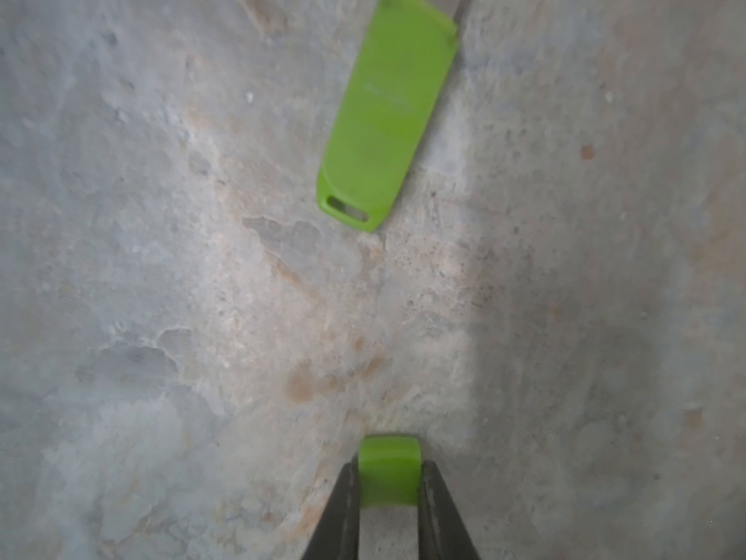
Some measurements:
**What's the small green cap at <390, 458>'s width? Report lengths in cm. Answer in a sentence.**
To fit around the small green cap at <390, 458>, the fingers should spread 1.7 cm.

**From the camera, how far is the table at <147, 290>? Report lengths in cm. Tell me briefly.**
The table at <147, 290> is at a depth of 8.3 cm.

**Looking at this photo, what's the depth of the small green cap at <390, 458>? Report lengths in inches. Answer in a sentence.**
Relative to the camera, the small green cap at <390, 458> sits at a depth of 3.4 in.

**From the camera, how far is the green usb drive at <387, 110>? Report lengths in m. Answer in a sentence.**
The range from the camera to the green usb drive at <387, 110> is 0.070 m.

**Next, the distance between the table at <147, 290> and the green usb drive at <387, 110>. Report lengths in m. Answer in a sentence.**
The estimated distance from the green usb drive at <387, 110> to the table at <147, 290> is 0.074 m.

